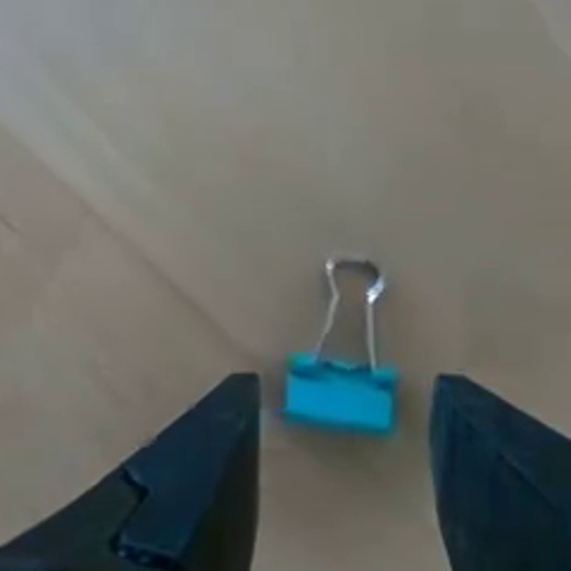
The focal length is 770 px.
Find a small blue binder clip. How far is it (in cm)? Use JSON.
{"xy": [343, 393], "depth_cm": 11.7}
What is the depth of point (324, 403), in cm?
11.7
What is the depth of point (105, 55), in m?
0.121
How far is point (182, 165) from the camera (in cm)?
12.1
